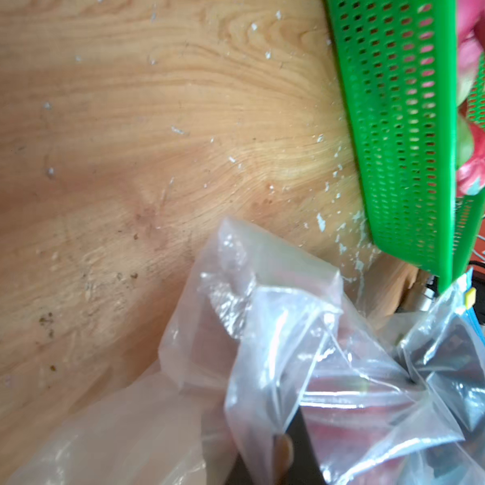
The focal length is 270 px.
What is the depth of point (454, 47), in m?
0.177
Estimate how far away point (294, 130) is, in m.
0.217
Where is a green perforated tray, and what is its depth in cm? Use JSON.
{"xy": [396, 39], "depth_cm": 19.5}
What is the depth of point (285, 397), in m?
0.080
